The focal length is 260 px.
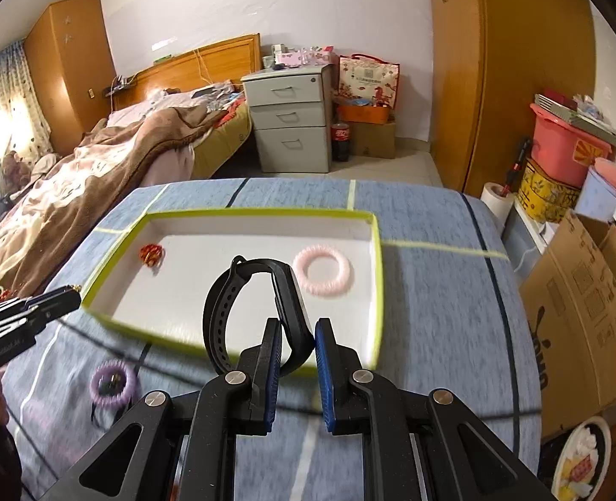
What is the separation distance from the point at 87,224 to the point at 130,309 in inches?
19.44

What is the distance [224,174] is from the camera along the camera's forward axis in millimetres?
1471

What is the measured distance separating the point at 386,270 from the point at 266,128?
123.7cm

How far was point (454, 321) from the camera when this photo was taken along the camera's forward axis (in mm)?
187

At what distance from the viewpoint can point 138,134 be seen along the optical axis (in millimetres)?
783

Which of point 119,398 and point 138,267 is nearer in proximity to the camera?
point 119,398

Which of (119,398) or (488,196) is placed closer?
(119,398)

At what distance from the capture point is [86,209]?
515 mm

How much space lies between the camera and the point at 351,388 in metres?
0.070

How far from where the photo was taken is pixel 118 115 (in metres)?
1.436

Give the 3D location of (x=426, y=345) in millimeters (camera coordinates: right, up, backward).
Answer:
(92, -71, -177)

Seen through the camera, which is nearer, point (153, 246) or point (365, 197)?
point (153, 246)

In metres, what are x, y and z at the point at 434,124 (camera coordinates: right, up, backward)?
(0.751, 0.743, -1.287)

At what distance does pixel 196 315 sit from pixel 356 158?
1471 millimetres

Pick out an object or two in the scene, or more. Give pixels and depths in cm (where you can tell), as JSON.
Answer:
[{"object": "black looped rubber wristband", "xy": [254, 311], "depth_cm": 21.2}, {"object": "purple coiled hair tie", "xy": [114, 384]}]

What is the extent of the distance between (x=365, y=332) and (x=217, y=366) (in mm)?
116

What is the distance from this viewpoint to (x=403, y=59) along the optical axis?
46.54 inches

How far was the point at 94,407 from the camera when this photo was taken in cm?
14.1
